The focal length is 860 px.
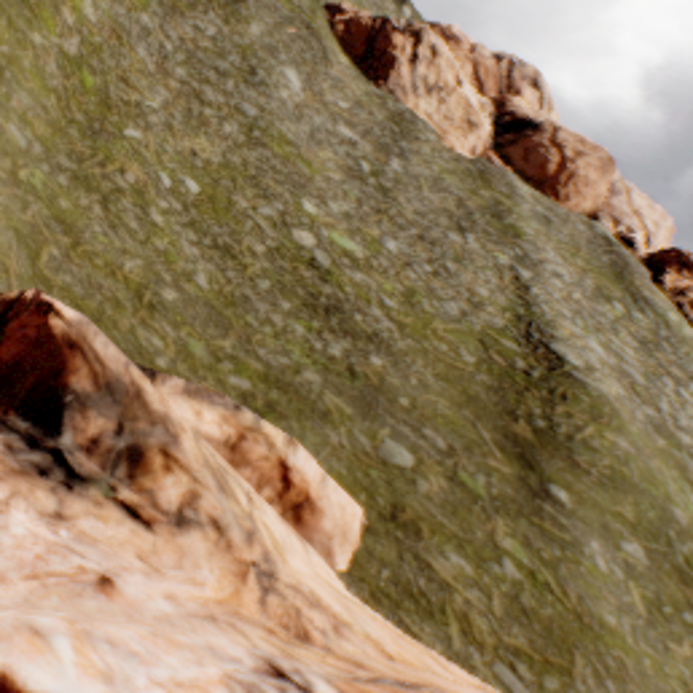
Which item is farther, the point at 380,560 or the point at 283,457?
the point at 380,560

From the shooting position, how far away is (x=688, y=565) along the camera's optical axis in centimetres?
3379

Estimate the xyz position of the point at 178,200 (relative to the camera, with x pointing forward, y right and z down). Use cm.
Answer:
(3487, -706, -614)

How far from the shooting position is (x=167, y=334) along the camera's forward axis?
2720 cm

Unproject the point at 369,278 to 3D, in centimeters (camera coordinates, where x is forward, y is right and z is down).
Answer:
(3955, 70, -321)

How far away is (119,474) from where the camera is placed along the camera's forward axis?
17036 millimetres

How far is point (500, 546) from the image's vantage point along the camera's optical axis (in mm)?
27910

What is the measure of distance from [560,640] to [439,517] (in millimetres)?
4272

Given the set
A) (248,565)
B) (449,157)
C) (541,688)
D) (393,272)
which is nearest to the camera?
(248,565)

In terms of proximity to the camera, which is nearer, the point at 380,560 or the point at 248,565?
the point at 248,565

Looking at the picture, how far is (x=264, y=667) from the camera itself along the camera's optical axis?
12074 mm

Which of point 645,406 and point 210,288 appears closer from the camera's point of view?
point 210,288

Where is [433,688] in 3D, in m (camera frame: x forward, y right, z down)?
(14.30, 1.08, 5.03)

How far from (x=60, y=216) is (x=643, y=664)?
21.6 metres

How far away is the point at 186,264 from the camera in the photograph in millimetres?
31456

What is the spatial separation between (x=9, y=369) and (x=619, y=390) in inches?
1216

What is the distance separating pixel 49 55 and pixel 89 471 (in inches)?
937

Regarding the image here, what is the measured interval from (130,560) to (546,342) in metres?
31.1

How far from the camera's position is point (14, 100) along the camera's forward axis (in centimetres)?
2944

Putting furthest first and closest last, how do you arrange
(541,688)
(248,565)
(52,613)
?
1. (541,688)
2. (248,565)
3. (52,613)

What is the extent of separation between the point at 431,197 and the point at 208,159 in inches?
673

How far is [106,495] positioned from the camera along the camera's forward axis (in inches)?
641

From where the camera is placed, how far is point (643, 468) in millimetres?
36830
